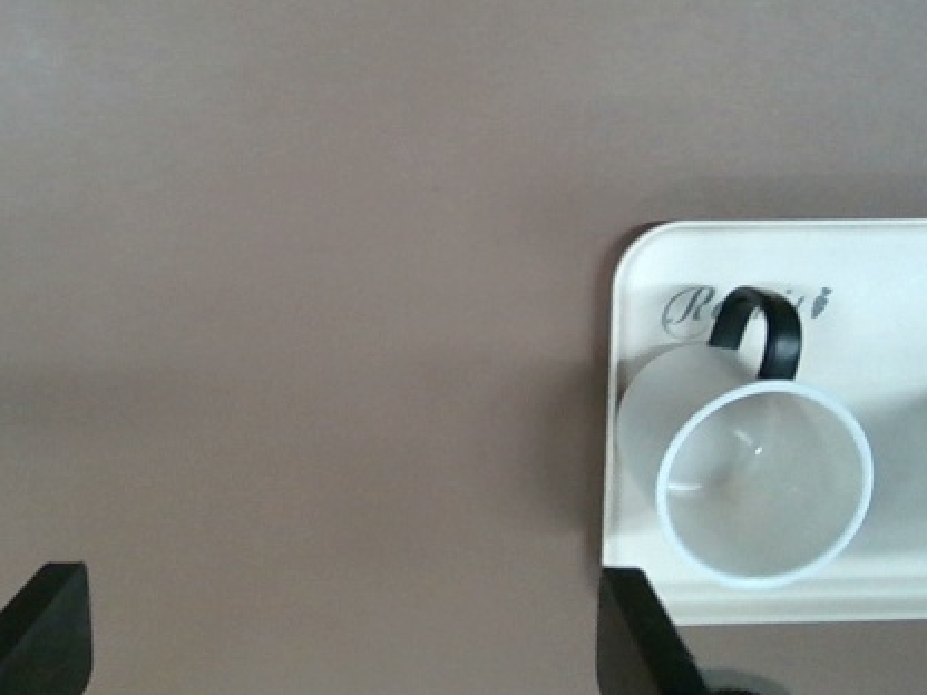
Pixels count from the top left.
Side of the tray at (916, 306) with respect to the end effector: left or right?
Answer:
Right.
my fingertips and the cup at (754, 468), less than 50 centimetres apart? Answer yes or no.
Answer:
Yes.
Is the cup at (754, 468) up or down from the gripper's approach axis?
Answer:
Down.
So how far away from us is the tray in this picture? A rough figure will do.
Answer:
44 centimetres.
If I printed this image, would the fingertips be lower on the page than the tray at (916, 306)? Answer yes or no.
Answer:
Yes.
